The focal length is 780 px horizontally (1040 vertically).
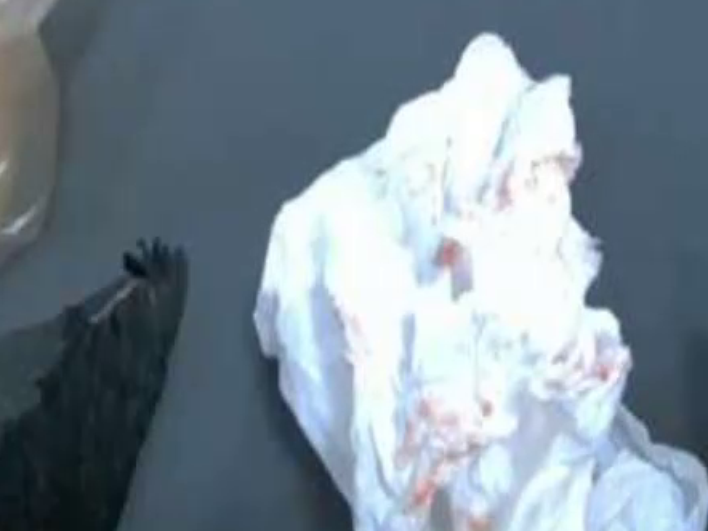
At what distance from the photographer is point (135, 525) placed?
0.132 meters

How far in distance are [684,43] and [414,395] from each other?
0.409 feet

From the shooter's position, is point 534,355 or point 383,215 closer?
point 534,355

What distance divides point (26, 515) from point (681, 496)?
0.083 meters

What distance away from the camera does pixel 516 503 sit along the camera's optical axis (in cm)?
10.0

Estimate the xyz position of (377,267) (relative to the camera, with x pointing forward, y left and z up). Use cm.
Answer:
(11.7, -0.4, 0.0)

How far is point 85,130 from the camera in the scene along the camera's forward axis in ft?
0.593

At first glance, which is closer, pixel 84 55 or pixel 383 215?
pixel 383 215

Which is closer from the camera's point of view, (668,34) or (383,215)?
(383,215)

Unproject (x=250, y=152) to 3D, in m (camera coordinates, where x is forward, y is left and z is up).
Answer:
(0.176, 0.022, 0.019)

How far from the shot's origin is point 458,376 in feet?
0.344

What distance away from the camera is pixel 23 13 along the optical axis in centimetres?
15.8

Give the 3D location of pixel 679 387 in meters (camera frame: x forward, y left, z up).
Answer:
(0.137, -0.060, -0.017)

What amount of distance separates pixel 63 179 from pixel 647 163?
12.7cm

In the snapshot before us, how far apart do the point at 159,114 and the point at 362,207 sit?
0.250ft

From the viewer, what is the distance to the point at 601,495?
0.102 metres

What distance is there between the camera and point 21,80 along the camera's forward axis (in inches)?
6.18

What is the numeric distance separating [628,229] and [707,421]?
37mm

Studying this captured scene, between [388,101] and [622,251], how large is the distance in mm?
61

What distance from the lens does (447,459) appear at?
4.06 inches

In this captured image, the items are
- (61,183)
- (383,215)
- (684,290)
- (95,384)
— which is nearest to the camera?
(95,384)

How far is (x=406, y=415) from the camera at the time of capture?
4.18 inches

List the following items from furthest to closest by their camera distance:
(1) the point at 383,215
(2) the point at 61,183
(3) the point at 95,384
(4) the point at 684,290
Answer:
(2) the point at 61,183 → (4) the point at 684,290 → (1) the point at 383,215 → (3) the point at 95,384
